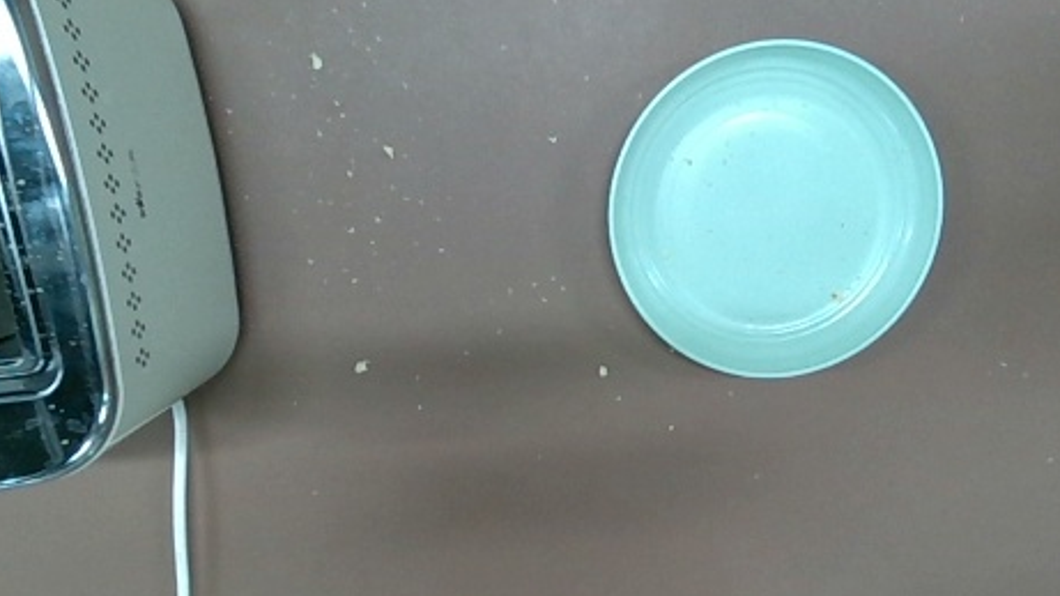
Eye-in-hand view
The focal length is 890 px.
<question>For a person standing where the camera is and facing the same way, which hand, right or left, is nearer to the toaster?</question>
<answer>left</answer>
<question>Suppose you trimmed away the left half of the picture. Would most of the toaster remain?</question>
<answer>no</answer>
